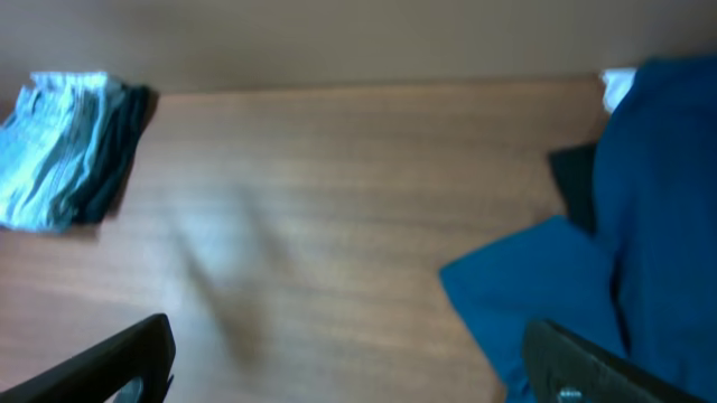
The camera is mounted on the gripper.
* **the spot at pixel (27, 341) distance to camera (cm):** 54
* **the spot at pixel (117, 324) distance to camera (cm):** 52
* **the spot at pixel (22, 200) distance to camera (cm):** 57
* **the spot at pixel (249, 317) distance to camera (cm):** 48
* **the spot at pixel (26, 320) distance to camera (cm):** 56
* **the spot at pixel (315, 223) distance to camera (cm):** 51
